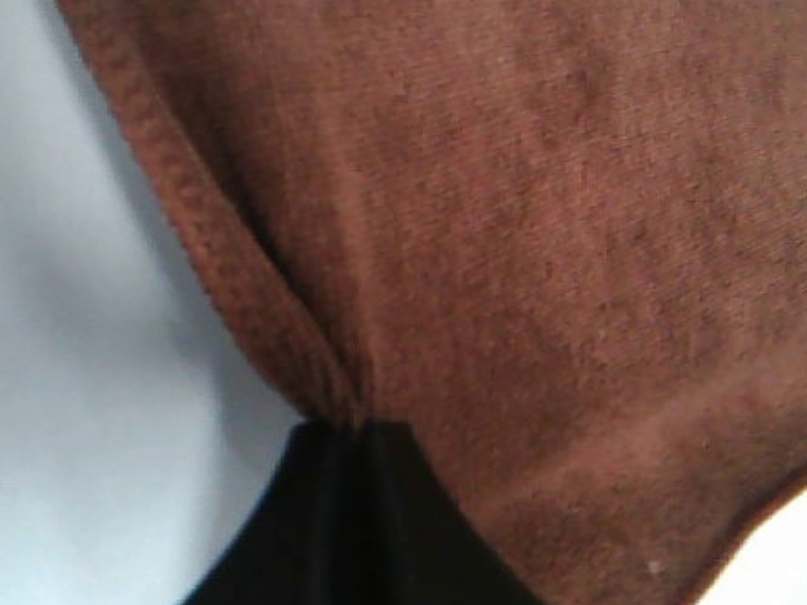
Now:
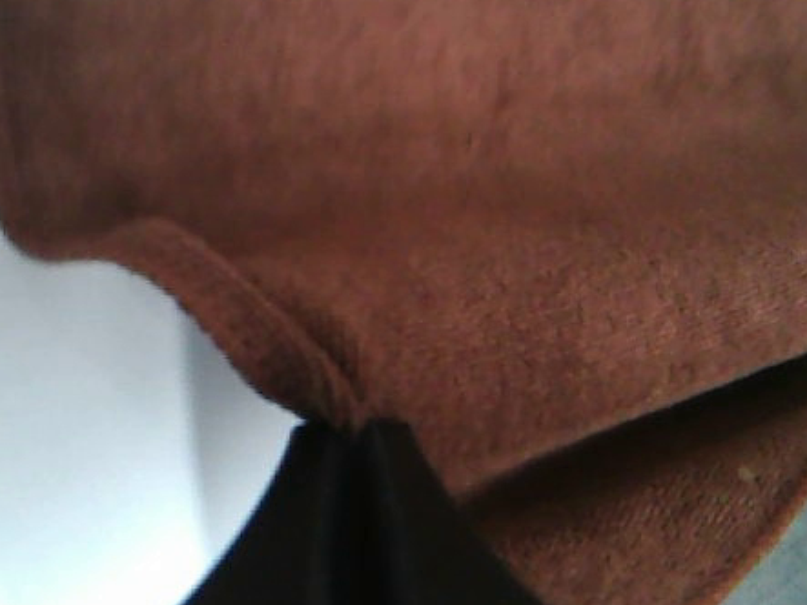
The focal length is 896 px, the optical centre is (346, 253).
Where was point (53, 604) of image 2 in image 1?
out of view
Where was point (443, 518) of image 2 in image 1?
on the gripper
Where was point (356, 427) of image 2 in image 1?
on the gripper
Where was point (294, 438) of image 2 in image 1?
on the gripper
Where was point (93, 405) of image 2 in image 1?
out of view
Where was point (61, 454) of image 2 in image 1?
out of view
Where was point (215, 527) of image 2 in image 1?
out of view
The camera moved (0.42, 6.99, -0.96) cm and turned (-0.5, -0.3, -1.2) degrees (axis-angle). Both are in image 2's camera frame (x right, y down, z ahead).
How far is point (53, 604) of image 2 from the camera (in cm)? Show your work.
In image 1: out of view, so can't triangulate
Depth ~ 15.3 cm
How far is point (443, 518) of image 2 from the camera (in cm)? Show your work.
In image 1: it moves with the camera, so can't triangulate
Depth ~ 9.2 cm
